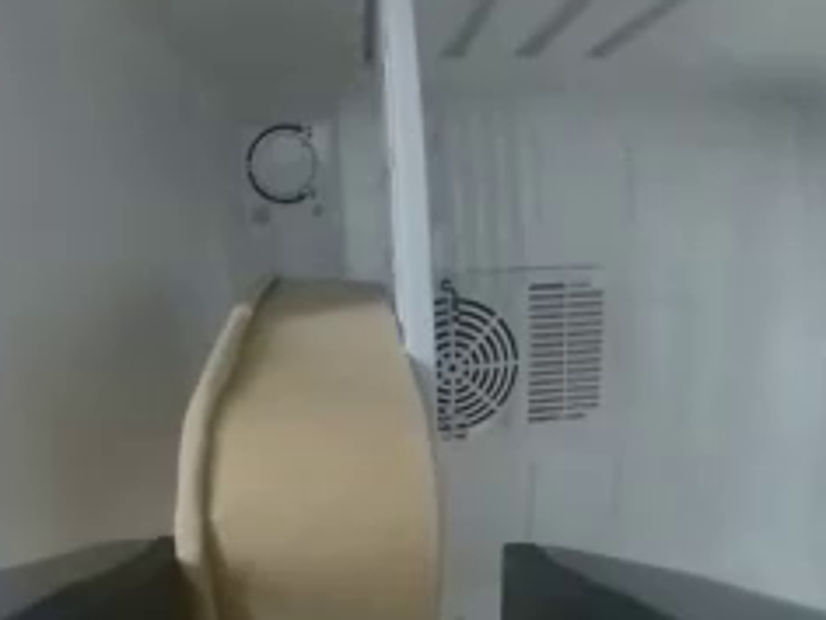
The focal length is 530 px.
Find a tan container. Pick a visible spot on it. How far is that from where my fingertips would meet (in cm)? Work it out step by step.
Where the fingertips would meet: pixel (308, 555), depth ≈ 10.7 cm
Tan container: pixel (313, 520), depth ≈ 9.0 cm
Forward = object depth - fingertip depth = 9.0 - 10.7 = -1.7 cm
Right of the fingertips ≈ 0.2 cm
Down from the fingertips ≈ -1.5 cm
Straight-line distance = √(forward² + right² + down²) = √((-1.7)² + 0.2² + (-1.5)²) = 2.3 cm
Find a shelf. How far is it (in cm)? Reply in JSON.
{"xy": [404, 117], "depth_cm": 13.1}
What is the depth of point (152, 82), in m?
0.214
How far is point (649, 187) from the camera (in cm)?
28.9
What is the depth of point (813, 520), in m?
0.266
